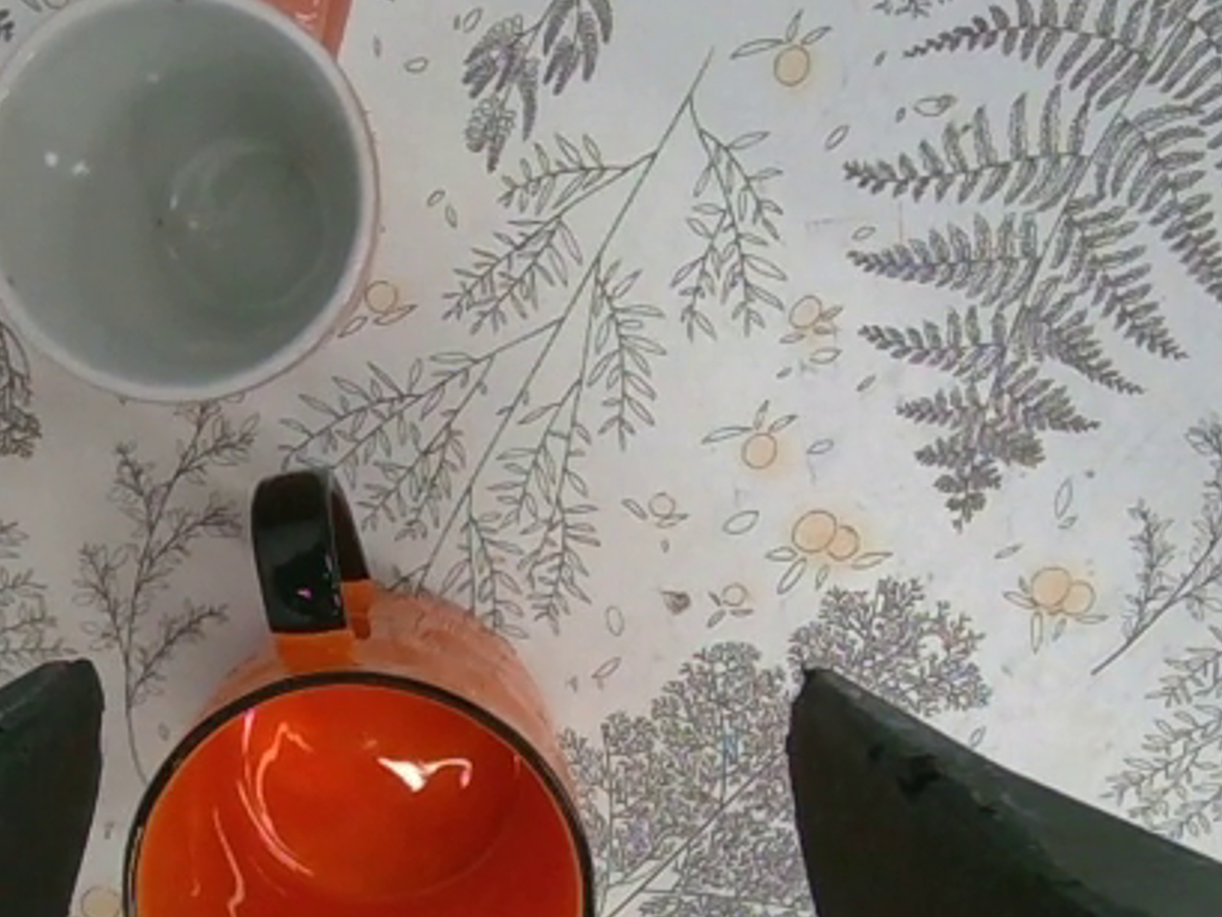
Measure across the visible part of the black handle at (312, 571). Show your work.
True size ~ 3.0 cm
Endpoints: (293, 474), (325, 632)
Size in the image = sqrt((325 - 293)**2 + (632 - 474)**2) = 161 px
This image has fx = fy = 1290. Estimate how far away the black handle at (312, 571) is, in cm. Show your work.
Depth = focal length * true size / size in the image = 1290 * 3.0 / 161 = 24.0 cm
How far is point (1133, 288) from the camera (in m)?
0.300
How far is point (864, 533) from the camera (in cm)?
31.1
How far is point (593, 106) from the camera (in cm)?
29.4
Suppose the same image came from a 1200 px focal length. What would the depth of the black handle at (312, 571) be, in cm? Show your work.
Depth = focal length * true size / size in the image = 1200 * 3.0 / 161 = 22.4 cm
